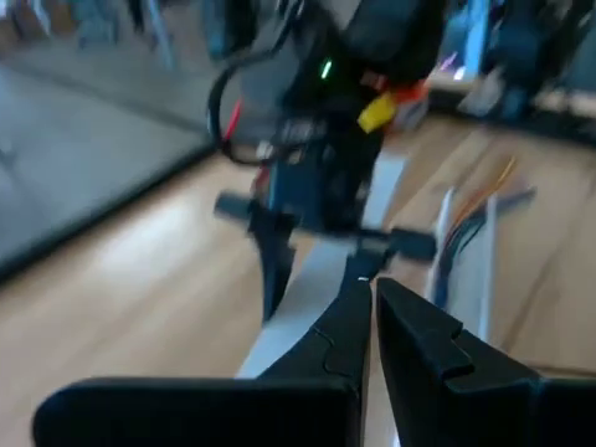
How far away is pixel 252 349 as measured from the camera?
1.248ft

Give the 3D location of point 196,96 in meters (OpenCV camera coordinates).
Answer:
(-0.818, -1.041, 3.373)

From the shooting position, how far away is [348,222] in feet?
1.03

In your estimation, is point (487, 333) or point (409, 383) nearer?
point (409, 383)

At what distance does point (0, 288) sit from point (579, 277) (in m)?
0.64

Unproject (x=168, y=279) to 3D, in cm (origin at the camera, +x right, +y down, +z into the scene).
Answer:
(-14.5, 6.4, 46.6)

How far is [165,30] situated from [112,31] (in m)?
1.16

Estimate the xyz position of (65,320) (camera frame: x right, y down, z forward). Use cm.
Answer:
(-24.3, 10.2, 43.9)

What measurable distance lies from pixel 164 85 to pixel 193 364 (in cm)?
367.6

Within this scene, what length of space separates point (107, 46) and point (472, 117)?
4.98 meters

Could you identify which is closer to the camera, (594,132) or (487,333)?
(487,333)

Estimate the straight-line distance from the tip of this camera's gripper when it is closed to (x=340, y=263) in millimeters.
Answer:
342

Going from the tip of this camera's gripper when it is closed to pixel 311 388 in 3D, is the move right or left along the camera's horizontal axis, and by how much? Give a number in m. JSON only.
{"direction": "left", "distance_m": 0.018}

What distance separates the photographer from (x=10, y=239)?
87.00 inches

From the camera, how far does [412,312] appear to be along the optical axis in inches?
3.14

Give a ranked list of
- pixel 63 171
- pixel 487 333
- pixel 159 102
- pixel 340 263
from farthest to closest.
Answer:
pixel 159 102 > pixel 63 171 > pixel 340 263 > pixel 487 333

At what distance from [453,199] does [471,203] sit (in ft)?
0.07

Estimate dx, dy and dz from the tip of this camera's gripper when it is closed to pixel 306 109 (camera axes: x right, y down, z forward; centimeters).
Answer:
(-1.3, -10.0, 17.6)

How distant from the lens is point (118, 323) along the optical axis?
428 mm

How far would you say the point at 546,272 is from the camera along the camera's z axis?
40.0 cm

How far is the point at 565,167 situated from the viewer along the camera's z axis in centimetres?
53.4

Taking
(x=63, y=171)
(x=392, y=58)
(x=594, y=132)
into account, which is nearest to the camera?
(x=392, y=58)

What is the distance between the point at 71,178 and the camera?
2.61 m

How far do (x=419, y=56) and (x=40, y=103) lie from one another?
160.18 inches

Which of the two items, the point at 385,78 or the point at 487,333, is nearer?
the point at 385,78

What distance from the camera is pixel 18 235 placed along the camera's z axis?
2.23m

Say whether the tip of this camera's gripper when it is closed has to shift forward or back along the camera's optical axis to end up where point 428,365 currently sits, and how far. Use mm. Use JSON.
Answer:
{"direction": "back", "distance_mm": 47}
